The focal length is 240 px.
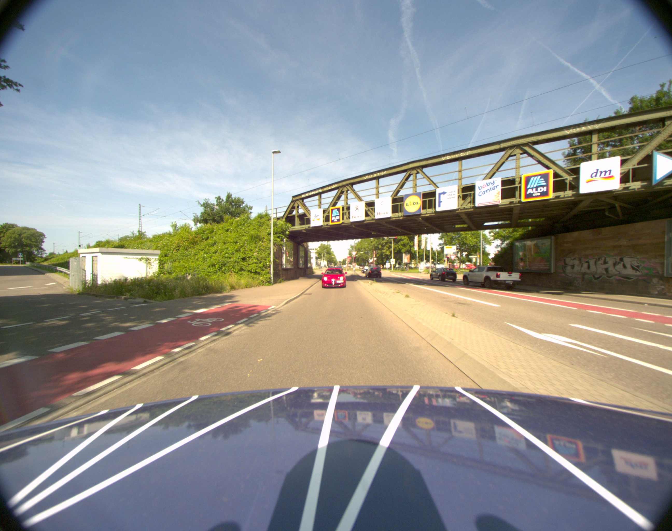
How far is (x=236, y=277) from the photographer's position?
52.1 feet

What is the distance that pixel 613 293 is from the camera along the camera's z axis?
14.1 meters

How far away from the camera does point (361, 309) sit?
9.11 metres

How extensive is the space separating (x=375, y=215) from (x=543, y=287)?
14.7 meters

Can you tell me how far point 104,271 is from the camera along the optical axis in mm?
14521

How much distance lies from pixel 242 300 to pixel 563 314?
12929 millimetres

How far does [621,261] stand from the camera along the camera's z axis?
13.8m

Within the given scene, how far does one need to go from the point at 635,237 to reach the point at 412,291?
12.3 metres

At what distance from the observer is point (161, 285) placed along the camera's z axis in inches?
441

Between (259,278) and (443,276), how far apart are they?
19885mm

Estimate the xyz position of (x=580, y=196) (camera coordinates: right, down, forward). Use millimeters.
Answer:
(11765, -3461, 11412)

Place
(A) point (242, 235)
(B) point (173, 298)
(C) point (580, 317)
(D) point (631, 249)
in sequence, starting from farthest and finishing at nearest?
(A) point (242, 235)
(D) point (631, 249)
(B) point (173, 298)
(C) point (580, 317)

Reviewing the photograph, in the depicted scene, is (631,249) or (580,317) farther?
(631,249)

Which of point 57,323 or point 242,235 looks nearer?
point 57,323

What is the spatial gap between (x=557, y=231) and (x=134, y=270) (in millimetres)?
31438

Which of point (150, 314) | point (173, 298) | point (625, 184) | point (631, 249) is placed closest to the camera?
point (150, 314)

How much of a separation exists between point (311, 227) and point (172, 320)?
1570cm

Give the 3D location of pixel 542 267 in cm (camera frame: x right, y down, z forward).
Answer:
(1639, -7, 1884)

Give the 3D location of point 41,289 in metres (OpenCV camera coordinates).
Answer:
(-19.93, 1.42, 15.87)

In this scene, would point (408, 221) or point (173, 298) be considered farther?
point (408, 221)

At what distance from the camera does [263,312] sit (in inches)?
343

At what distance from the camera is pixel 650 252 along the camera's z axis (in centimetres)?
1250

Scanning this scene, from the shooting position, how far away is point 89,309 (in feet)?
27.3
